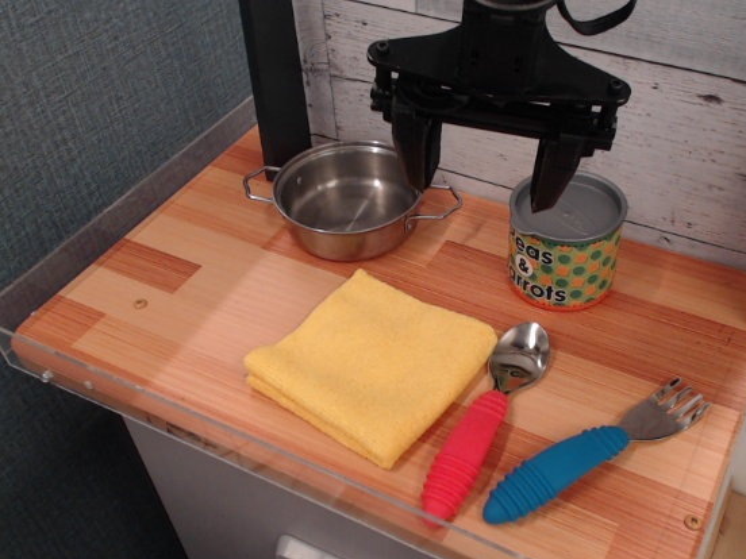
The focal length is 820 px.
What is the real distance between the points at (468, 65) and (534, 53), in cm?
2.6
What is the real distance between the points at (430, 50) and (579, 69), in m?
0.059
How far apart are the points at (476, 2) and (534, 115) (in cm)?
6.8
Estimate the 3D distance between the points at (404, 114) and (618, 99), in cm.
8.4
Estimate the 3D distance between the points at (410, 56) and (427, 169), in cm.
5.3
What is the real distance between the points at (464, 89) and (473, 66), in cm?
1.2
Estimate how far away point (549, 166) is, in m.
0.337
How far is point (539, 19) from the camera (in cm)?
28.4
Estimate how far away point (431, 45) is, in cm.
32.7
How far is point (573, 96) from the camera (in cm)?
31.4
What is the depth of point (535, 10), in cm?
27.4
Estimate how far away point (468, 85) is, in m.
0.315
